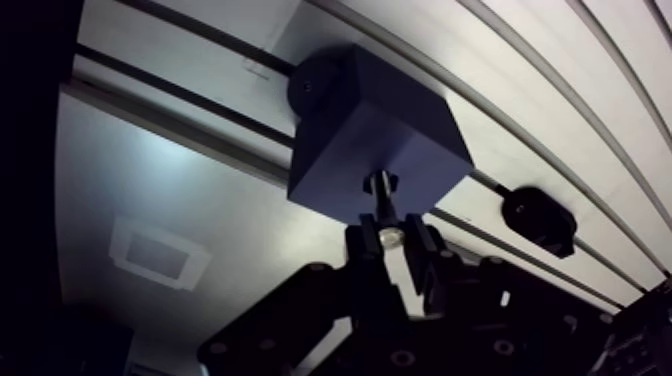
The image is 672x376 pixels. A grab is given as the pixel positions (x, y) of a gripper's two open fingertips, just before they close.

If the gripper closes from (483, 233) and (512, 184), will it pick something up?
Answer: No

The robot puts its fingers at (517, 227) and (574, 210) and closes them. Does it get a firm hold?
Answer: No

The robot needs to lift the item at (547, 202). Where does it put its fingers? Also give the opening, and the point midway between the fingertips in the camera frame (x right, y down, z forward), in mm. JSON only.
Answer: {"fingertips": [[533, 246], [576, 198]], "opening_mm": 70, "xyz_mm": [220, 30, 314]}

